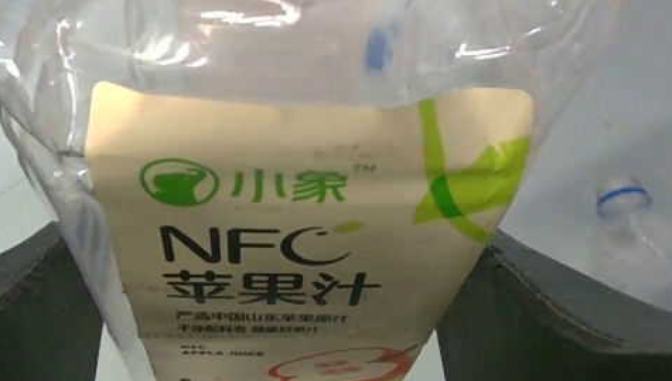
For the log: distance between the surface at (45, 329) and the surface at (594, 330), in cm? Answer: About 8.1 cm.
Distance between the surface at (12, 343) and the surface at (644, 77) please
Measure in cm. Answer: About 49.1 cm.
Calculate the distance from the surface at (3, 220) to the surface at (549, 266). Measure in cm. Answer: About 36.8 cm.
